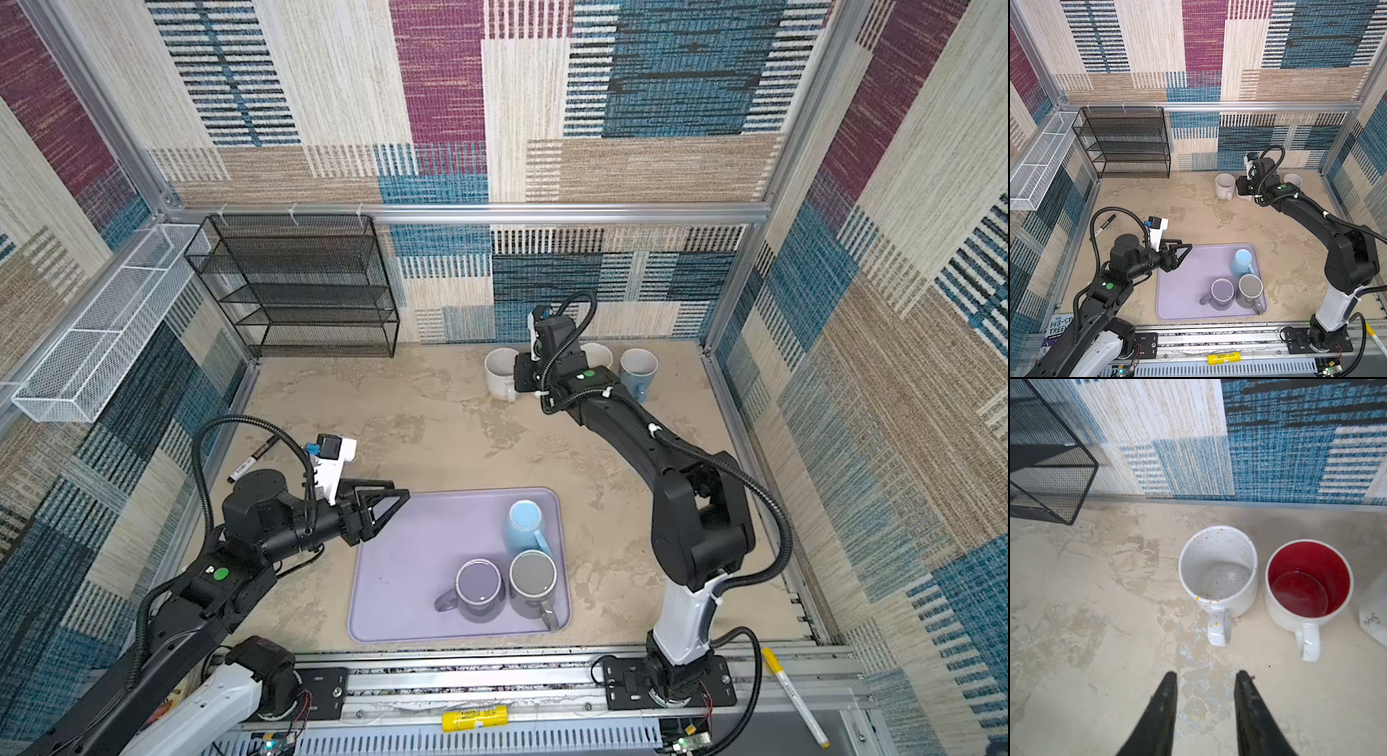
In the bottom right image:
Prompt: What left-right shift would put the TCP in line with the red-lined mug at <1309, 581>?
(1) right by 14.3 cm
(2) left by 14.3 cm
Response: 1

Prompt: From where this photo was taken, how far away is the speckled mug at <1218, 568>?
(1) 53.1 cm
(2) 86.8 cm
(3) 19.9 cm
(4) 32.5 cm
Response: 4

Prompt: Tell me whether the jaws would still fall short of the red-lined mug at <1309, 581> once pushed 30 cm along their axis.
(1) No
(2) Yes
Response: 1

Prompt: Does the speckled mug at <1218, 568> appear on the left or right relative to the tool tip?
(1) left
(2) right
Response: 2

